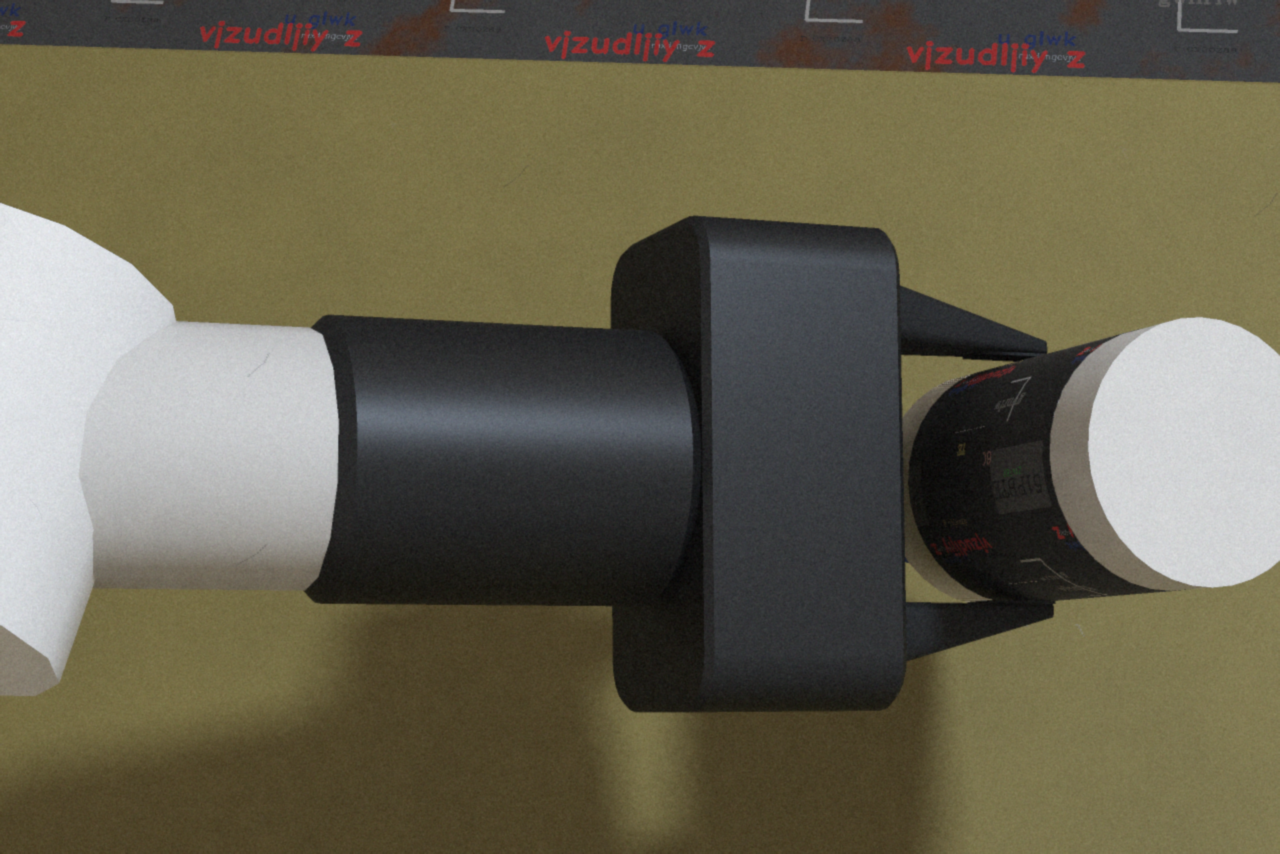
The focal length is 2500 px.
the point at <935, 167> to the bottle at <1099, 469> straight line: 24 cm
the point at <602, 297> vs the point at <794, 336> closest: the point at <794, 336>
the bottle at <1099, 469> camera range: 49 cm
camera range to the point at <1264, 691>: 64 cm
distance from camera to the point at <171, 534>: 47 cm
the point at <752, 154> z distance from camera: 73 cm
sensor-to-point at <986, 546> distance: 54 cm
